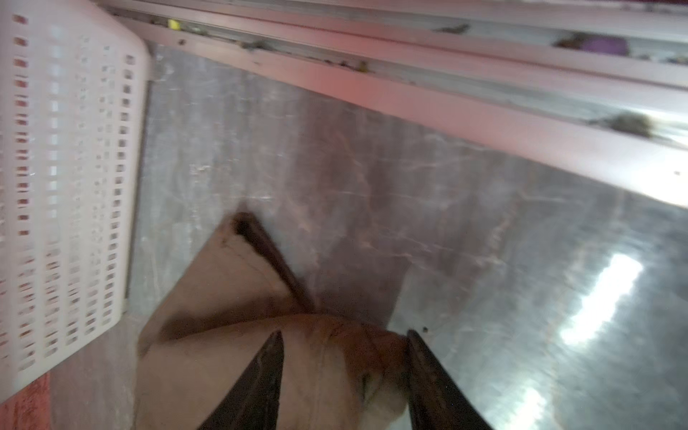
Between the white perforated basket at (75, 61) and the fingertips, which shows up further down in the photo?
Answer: the fingertips
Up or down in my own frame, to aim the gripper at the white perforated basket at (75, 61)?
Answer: up
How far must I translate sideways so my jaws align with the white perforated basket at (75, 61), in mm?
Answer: 173mm left
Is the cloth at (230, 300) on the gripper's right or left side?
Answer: left
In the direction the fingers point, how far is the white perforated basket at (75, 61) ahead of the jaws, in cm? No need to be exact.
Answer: 12cm
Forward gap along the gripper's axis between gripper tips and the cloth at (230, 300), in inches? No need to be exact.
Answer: 3in
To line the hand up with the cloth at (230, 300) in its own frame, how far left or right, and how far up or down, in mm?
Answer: 80mm left, then 50mm down
